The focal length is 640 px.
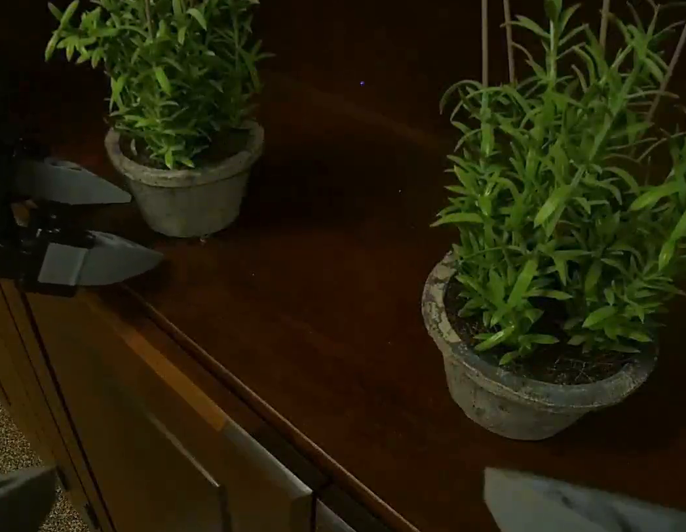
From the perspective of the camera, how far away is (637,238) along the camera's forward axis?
222 millimetres

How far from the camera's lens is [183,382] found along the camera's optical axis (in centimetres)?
33.3

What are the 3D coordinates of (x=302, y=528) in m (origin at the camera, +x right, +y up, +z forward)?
(-0.018, -0.127, 0.299)

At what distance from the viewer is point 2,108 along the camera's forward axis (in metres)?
0.326

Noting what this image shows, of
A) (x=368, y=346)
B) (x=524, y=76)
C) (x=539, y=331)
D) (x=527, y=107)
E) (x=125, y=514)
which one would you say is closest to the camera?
(x=527, y=107)

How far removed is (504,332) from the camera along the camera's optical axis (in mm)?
255

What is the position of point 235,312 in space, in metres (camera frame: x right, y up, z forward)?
(-0.061, -0.026, 0.363)

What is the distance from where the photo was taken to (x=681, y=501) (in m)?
0.278

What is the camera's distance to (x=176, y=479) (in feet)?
1.380

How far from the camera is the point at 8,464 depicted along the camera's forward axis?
1.108 m

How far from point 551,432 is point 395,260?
153 millimetres

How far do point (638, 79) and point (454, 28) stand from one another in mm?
297

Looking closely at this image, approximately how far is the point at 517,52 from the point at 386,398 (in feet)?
0.886

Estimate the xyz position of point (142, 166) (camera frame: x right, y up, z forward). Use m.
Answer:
(-0.117, 0.060, 0.370)

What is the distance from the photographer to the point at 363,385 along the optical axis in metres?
0.325

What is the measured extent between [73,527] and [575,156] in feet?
3.582

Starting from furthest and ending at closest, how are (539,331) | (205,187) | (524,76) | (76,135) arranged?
1. (76,135)
2. (524,76)
3. (205,187)
4. (539,331)

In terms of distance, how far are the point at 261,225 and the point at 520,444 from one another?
220mm

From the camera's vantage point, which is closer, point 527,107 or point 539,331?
point 527,107

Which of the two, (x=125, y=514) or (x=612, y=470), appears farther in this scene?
(x=125, y=514)

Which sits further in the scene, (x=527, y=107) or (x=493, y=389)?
(x=493, y=389)

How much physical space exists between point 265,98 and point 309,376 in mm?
336

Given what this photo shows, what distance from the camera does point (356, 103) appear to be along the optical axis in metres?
0.570
